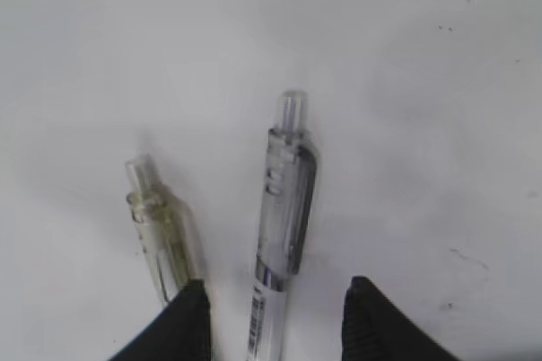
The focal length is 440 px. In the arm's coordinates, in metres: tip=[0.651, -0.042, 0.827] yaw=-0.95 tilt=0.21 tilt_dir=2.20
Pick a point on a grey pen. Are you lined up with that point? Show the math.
Grey pen: at (278, 296)
Going straight down, the gripper lands at: (287, 246)
Error right in the picture ≈ -0.003 m
Error up in the picture ≈ -0.018 m
Picture right, in the arm's axes = (cos(yaw), sin(yaw)) = (cos(-0.95), sin(-0.95)) = (0.582, -0.813)
Picture up, in the arm's axes = (-sin(yaw), cos(yaw)) = (0.813, 0.582)
Move = error right · picture right + error up · picture up = -0.003 · (0.582, -0.813) + (-0.018) · (0.813, 0.582) = (-0.016, -0.008) m
New position = tip + move = (0.651, -0.042) + (-0.016, -0.008) = (0.635, -0.050) m
Distance to move = √((-0.016)² + (-0.008)²) = 0.018 m
Lined up (within 0.02 m)? 0.018 < 0.02, so yes
